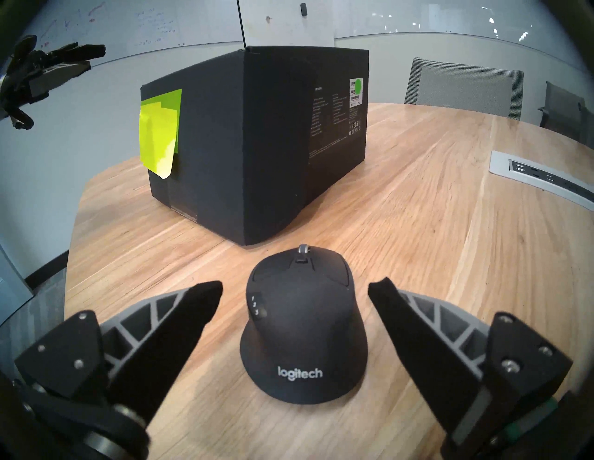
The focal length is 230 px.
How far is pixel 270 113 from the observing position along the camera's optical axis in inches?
6.45

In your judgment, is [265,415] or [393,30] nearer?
[265,415]

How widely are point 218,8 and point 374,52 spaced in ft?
5.35

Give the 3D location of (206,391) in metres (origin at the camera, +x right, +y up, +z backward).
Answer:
(-0.048, -0.093, -0.110)

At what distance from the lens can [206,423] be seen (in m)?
0.10

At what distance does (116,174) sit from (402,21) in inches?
108.10

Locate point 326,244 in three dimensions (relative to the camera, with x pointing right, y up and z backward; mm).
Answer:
(29, -19, -199)

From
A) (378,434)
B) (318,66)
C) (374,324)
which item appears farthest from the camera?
(318,66)

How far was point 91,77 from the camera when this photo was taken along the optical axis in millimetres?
1163

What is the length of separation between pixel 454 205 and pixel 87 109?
201.4cm

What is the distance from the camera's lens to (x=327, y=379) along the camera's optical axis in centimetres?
9.4

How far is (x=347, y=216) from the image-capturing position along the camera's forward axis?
0.23 metres

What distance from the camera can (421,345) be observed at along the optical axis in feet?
0.22

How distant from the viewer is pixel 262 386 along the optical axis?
0.329 ft

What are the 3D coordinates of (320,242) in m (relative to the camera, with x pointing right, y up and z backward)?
(0.024, -0.017, -0.201)

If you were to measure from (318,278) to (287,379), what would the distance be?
5.1 centimetres

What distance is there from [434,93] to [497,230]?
2.879 ft

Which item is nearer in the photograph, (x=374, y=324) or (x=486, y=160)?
(x=374, y=324)

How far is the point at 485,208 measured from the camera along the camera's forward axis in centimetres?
21.5

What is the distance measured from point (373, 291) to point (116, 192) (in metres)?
0.46

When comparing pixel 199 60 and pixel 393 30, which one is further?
pixel 393 30

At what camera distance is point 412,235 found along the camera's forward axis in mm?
196

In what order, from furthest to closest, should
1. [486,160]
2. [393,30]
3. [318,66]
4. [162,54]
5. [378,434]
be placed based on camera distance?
[393,30], [162,54], [486,160], [318,66], [378,434]
